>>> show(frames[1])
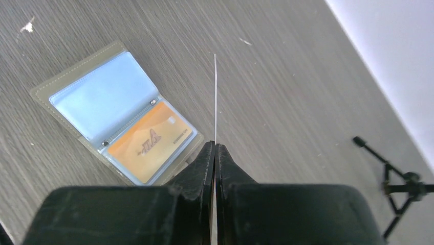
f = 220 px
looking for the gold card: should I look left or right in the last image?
left
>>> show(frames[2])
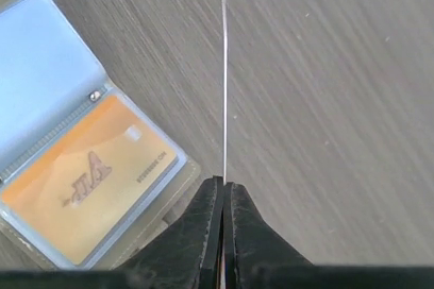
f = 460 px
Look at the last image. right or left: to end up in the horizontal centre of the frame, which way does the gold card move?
right
